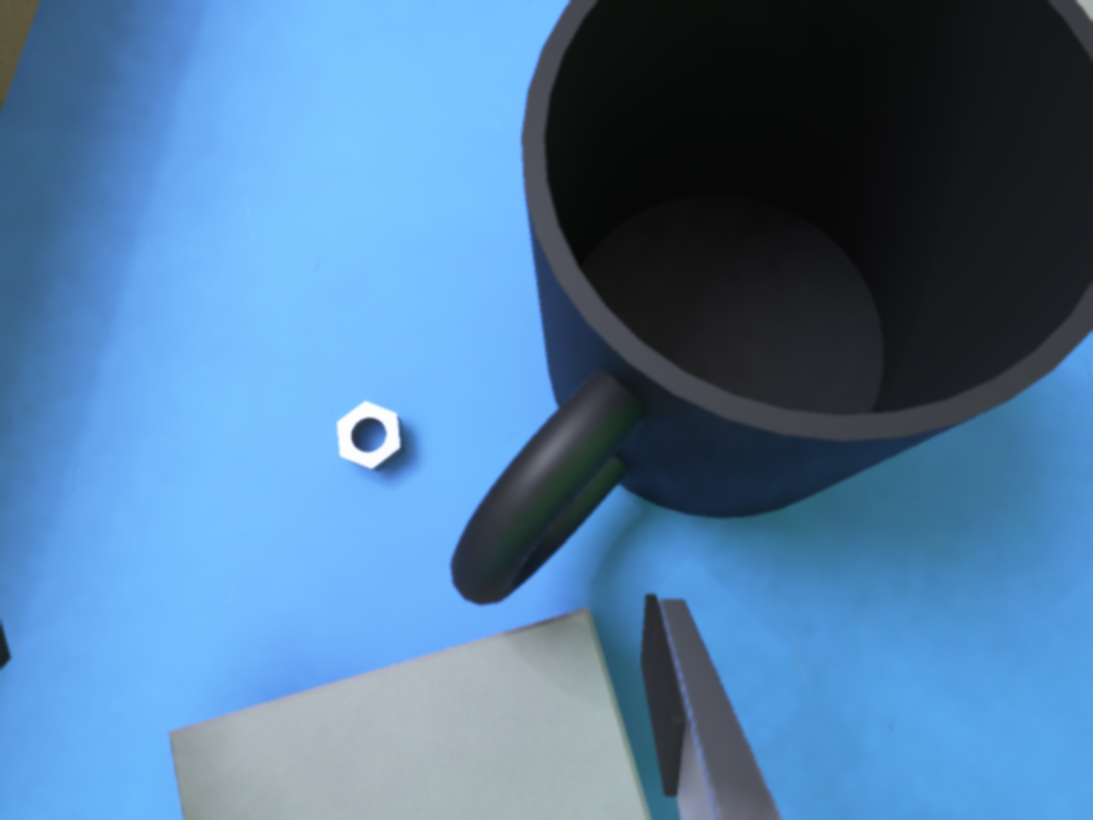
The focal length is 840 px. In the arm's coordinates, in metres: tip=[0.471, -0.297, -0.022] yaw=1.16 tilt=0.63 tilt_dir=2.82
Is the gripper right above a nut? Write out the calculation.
Nut: at (362, 421)
Spot straight below the gripper: (397, 620)
Offset right in the image ~ -0.009 m
Offset up in the image ~ 0.043 m
Image right, in the arm's axes = (cos(yaw), sin(yaw)) = (cos(1.16), sin(1.16)) = (0.399, 0.917)
Image up, in the arm's axes = (-sin(yaw), cos(yaw)) = (-0.917, 0.399)
Move = offset right * image right + offset up * image up = -0.009 * (0.399, 0.917) + 0.043 * (-0.917, 0.399) = (-0.043, 0.009) m
New position = tip + move = (0.471, -0.297) + (-0.043, 0.009) = (0.428, -0.288) m
Length of the move = sqrt((-0.043)**2 + 0.009**2) = 0.044 m
Lined up (within 0.02 m)? 0.044 >= 0.02, so no
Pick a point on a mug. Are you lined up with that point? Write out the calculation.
Mug: at (786, 248)
Spot straight below the gripper: (397, 620)
Offset right in the image ~ 0.087 m
Offset up in the image ~ 0.084 m
Image right, in the arm's axes = (cos(yaw), sin(yaw)) = (cos(1.16), sin(1.16)) = (0.399, 0.917)
Image up, in the arm's axes = (-sin(yaw), cos(yaw)) = (-0.917, 0.399)
Move = offset right * image right + offset up * image up = 0.087 * (0.399, 0.917) + 0.084 * (-0.917, 0.399) = (-0.042, 0.113) m
New position = tip + move = (0.471, -0.297) + (-0.042, 0.113) = (0.429, -0.184) m
Length of the move = sqrt((-0.042)**2 + 0.113**2) = 0.121 m
Lined up (within 0.02 m)? 0.121 >= 0.02, so no
